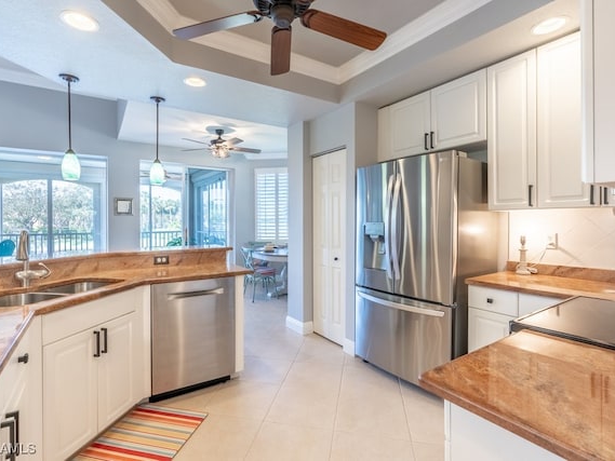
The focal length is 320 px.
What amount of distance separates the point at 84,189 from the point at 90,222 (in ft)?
2.37

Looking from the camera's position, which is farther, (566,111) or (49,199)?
(49,199)

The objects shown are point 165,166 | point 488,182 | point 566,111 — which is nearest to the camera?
point 566,111

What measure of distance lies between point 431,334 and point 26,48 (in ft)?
11.1

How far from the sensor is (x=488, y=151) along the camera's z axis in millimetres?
2397

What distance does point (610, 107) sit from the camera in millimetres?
603

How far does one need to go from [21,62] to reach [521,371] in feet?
11.2

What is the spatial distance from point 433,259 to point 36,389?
2392 mm

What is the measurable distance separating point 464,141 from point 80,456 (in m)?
3.24

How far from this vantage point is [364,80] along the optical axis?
2.88 metres

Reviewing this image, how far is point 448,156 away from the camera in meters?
2.27

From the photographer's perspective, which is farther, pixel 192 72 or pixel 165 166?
pixel 165 166

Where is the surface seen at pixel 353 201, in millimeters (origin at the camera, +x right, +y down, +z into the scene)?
(451, -281, 3129)

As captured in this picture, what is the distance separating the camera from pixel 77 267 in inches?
93.8

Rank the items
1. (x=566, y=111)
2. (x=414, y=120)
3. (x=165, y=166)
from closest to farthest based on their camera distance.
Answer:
(x=566, y=111), (x=414, y=120), (x=165, y=166)

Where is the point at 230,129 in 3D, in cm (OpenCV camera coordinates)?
(-116, -154, 491)

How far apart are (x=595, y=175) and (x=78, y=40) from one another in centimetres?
267

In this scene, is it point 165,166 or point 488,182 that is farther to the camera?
point 165,166

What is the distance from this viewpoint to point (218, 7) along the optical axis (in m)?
2.20

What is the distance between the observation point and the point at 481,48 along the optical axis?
213cm

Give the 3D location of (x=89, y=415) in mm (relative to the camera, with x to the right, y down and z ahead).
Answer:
(-1210, 1026, 1787)

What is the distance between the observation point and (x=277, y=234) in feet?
21.3

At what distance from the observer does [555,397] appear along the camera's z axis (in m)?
0.78
